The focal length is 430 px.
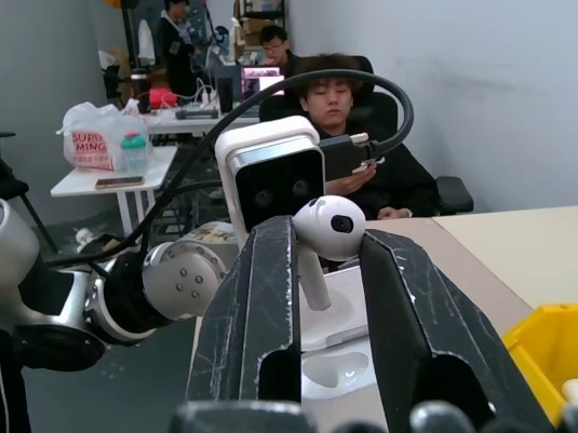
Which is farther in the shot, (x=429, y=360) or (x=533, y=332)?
(x=533, y=332)

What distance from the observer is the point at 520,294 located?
51.2 cm

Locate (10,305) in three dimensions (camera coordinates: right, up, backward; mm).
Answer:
(-177, -56, -275)

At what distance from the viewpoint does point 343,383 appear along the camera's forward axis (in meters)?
0.389

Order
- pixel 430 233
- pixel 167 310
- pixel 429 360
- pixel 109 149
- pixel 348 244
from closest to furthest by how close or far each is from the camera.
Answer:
pixel 429 360
pixel 348 244
pixel 167 310
pixel 430 233
pixel 109 149

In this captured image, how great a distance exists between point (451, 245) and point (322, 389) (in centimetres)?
35.8

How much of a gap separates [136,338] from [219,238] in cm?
10.8

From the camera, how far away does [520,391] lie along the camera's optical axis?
57mm

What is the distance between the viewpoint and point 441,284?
7.1cm

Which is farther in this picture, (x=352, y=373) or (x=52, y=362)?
(x=352, y=373)

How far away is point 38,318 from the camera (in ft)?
0.951

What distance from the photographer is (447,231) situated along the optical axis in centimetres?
69.7

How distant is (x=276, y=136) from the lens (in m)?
0.178

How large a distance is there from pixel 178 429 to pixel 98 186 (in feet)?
4.618

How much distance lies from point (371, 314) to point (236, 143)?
11.1 cm

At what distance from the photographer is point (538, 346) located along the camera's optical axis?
35.7 centimetres

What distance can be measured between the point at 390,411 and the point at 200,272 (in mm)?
223

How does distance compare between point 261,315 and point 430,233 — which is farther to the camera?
point 430,233

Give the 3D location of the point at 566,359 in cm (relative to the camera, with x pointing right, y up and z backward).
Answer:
(23.8, -12.2, -36.0)

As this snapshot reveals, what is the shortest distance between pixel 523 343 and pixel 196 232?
0.933ft

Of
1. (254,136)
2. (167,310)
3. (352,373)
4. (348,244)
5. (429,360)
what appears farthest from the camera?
(352,373)

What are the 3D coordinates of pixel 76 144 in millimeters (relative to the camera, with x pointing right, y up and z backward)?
(-667, 227, -1351)

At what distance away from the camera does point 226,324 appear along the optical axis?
63 millimetres
